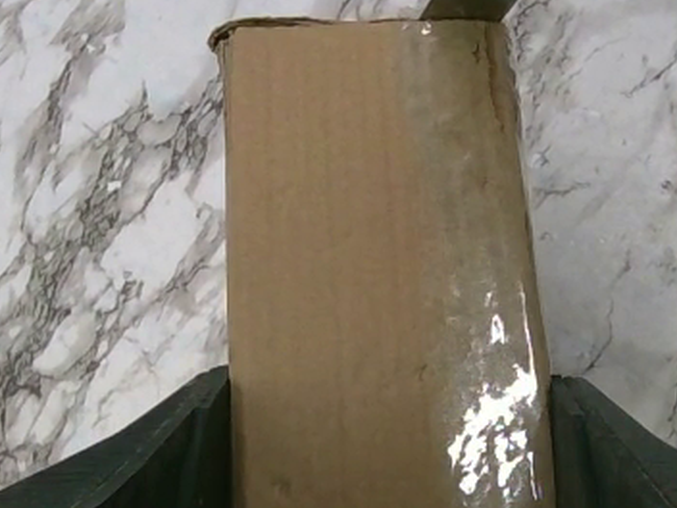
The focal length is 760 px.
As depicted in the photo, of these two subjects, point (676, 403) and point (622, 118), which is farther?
point (622, 118)

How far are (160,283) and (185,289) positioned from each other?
1.4cm

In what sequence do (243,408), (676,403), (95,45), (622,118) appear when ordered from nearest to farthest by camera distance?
(243,408), (676,403), (622,118), (95,45)

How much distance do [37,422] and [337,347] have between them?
0.950ft

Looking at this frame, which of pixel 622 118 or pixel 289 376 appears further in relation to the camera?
pixel 622 118

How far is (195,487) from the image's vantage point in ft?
0.379

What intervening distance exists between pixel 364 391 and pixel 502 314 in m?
0.030

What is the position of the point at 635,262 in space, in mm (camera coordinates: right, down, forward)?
(123, 3, 302)

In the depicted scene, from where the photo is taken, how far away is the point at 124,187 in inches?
15.89

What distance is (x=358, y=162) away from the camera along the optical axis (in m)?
0.148

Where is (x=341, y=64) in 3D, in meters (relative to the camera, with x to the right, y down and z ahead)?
(0.001, -0.038, 0.155)

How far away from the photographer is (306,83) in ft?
0.506

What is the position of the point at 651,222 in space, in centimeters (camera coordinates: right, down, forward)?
(13.1, -1.4, 30.4)

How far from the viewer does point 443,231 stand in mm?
144

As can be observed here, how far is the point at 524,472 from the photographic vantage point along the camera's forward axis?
131mm

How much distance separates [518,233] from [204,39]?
12.11 inches

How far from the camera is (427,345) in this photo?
139mm

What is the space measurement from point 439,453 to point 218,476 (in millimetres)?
39

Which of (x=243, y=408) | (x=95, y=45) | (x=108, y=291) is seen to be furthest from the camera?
(x=95, y=45)

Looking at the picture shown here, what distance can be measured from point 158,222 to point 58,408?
10.3cm

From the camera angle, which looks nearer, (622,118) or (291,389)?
(291,389)

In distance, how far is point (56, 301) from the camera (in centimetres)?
39.8

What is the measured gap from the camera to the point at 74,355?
385mm
